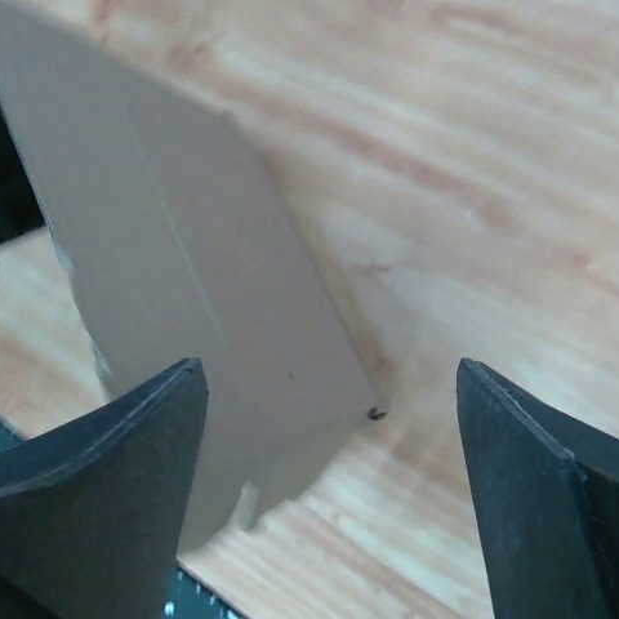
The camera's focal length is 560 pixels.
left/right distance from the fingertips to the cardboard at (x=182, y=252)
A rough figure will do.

Left 0.05 m.

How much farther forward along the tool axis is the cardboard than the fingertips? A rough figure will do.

0.07 m.

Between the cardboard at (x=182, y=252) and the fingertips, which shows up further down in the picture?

The fingertips.

